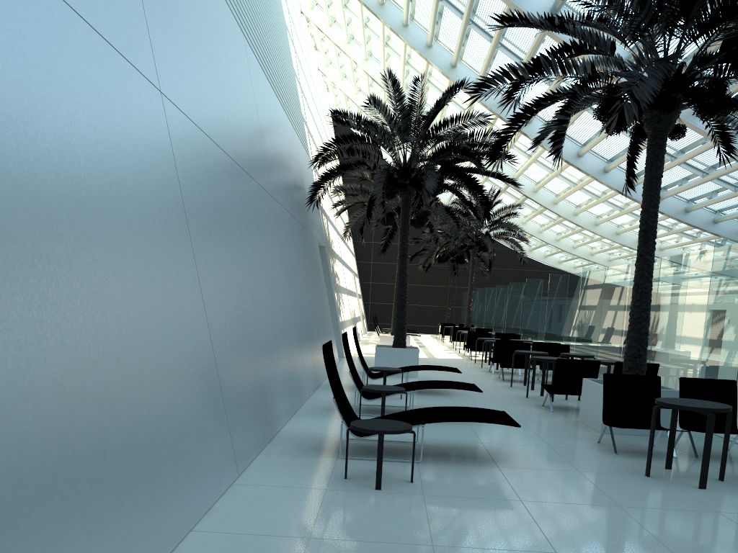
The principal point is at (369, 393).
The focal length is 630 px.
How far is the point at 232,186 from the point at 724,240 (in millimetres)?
6269

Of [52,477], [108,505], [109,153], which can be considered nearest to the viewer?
[52,477]

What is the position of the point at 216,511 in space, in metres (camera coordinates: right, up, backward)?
(-1.12, -0.87, -4.63)

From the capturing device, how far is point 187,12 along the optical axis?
649 centimetres

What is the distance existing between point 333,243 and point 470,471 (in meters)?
16.9

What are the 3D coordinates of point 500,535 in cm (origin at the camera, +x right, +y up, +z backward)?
(93, -100, -444)

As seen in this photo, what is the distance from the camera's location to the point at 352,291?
2915cm

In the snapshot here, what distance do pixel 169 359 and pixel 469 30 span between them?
16959 millimetres

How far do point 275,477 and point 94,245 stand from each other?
8.98 feet

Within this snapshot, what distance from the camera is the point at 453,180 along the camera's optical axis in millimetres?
14127

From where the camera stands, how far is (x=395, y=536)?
4320mm

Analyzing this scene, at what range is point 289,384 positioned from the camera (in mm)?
8804

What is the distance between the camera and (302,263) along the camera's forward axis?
12433 millimetres

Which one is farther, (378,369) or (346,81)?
(346,81)

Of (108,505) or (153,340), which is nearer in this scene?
(108,505)

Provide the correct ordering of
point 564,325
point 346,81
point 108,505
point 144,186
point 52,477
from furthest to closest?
point 346,81 → point 564,325 → point 144,186 → point 108,505 → point 52,477

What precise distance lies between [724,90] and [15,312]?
8.59 meters

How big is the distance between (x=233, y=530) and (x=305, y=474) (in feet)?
5.06

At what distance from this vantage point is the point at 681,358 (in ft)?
32.8

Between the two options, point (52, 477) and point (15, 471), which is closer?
point (15, 471)

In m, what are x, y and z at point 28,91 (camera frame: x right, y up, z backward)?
(-1.65, 1.47, -3.05)

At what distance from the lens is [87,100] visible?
146 inches

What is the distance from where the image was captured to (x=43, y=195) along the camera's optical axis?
3.03 metres
